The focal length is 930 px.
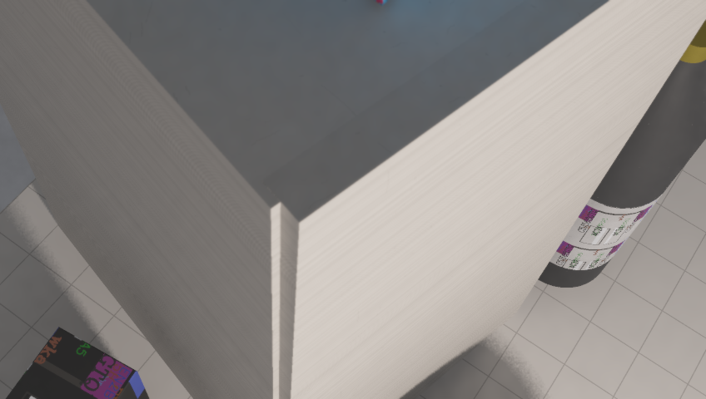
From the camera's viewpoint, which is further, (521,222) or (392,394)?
(392,394)

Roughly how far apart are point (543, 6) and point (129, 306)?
1.646ft

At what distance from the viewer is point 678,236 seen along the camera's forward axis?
33.56 inches

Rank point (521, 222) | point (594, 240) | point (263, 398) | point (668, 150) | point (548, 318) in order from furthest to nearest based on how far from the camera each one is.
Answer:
point (548, 318) → point (594, 240) → point (668, 150) → point (521, 222) → point (263, 398)

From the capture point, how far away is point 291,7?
31.0 centimetres

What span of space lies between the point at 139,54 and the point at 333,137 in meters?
0.07

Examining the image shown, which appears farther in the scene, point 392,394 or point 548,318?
point 548,318

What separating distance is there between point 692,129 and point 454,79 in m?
0.36

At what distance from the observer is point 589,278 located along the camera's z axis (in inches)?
32.02

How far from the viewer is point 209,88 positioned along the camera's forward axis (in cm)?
29.3

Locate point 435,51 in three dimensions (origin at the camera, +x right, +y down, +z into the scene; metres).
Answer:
(0.027, -0.048, 0.306)

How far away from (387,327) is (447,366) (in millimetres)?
296

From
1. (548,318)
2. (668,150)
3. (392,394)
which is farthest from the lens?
(548,318)

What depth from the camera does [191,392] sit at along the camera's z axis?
0.74 m

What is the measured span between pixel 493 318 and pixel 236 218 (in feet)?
1.48

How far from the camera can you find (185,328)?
1.834 ft

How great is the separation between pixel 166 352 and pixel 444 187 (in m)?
0.42

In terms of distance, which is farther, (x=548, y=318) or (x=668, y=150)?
(x=548, y=318)

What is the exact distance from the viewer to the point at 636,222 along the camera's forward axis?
71.9 cm

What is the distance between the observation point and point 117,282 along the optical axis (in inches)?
27.55

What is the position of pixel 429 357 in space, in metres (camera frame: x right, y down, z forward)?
(0.053, 0.110, 0.649)

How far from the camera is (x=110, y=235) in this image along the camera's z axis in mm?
585

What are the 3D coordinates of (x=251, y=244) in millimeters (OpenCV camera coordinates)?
(-34, 15, 317)
